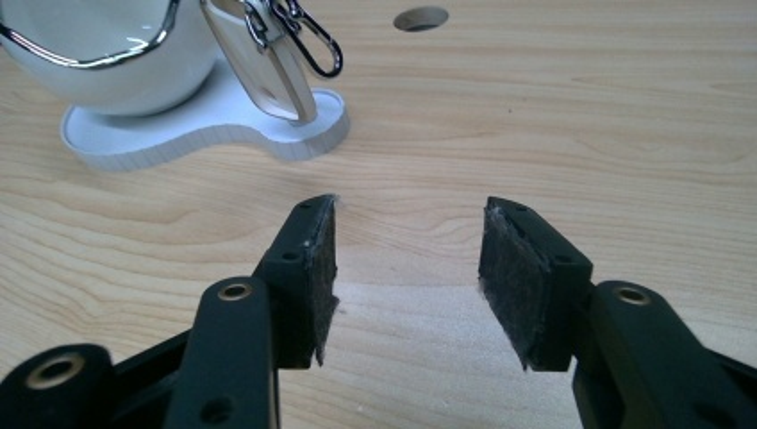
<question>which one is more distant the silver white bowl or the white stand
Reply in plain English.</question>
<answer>the white stand</answer>
